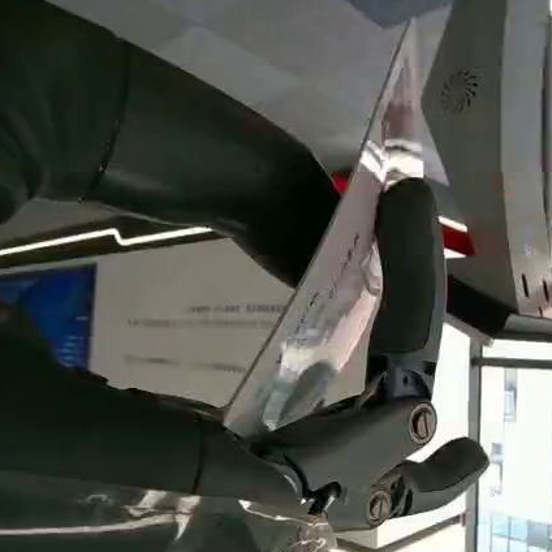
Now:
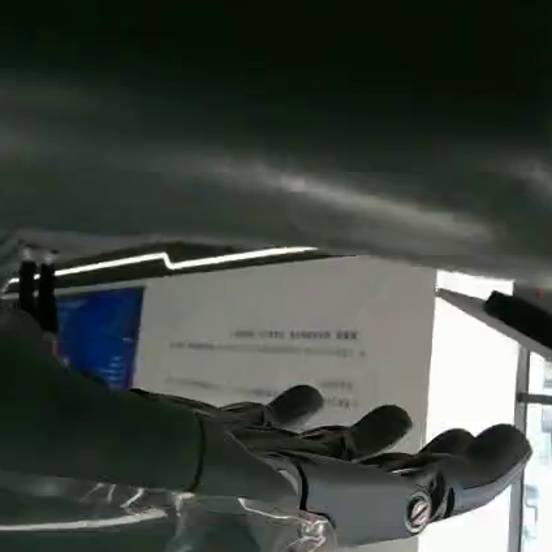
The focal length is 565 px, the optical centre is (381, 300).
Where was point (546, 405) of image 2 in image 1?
[500, 367]
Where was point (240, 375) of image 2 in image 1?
[206, 351]
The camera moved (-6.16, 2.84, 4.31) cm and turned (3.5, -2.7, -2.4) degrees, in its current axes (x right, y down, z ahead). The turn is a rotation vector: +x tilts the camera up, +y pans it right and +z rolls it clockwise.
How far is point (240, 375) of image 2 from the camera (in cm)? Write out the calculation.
In image 1: (206, 351)
Lens distortion: small
With the camera's turn undone = (206, 351) rotated by (-3.5, 2.7, 2.4) degrees = (231, 378)
Parallax in x = 231 - 240 = -9 px, too small to triangulate
Depth: about 353.5 cm
